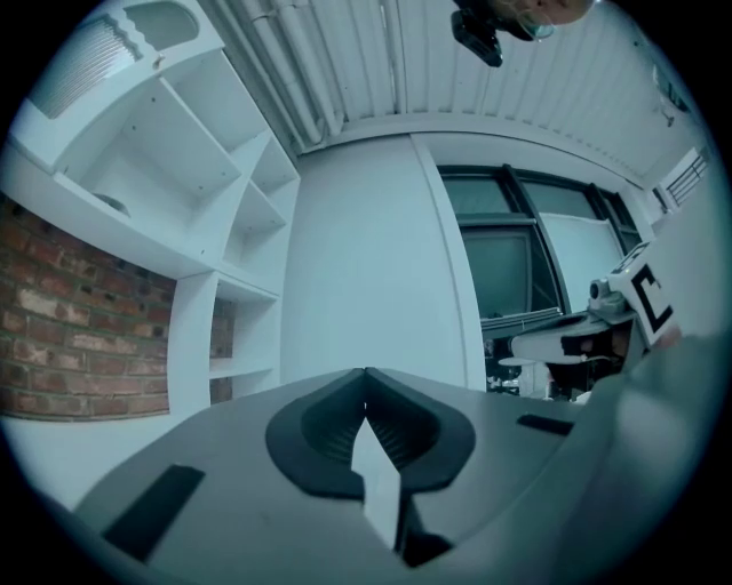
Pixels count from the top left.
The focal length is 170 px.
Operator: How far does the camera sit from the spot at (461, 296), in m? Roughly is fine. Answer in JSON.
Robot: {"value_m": 0.79}
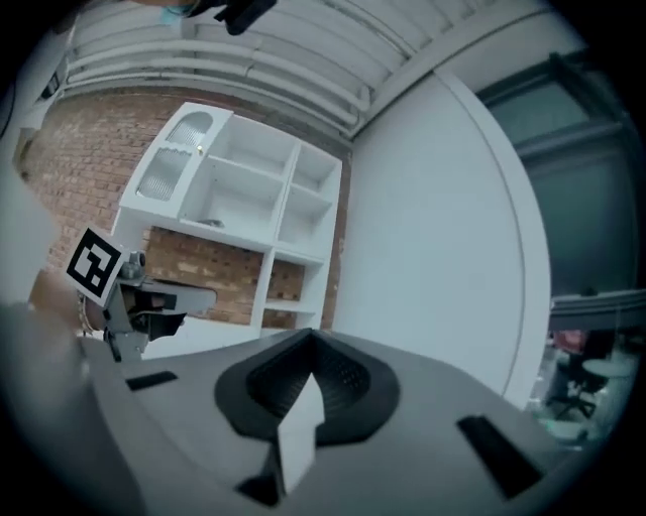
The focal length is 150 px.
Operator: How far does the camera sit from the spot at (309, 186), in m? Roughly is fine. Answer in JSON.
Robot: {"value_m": 1.01}
